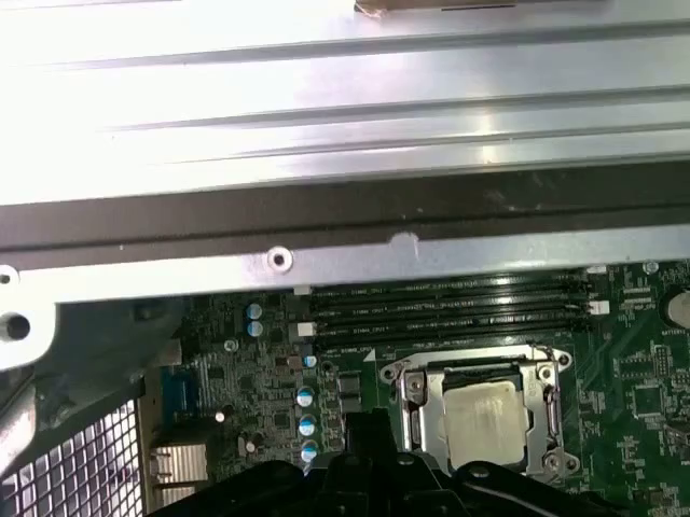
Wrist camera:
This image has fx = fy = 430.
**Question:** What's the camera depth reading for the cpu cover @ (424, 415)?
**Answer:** approximately 0.219m

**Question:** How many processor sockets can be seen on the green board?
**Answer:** Just one

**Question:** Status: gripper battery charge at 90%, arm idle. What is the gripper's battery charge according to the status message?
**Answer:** The gripper's battery charge is 90%.

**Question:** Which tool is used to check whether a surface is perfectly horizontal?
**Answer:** A spirit level

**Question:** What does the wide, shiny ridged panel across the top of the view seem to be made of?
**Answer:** It seems to be made of metal.

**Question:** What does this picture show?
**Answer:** It shows a close view into a computer or server case, with a green circuit board, a processor in its socket and memory slots below a wide metal panel.

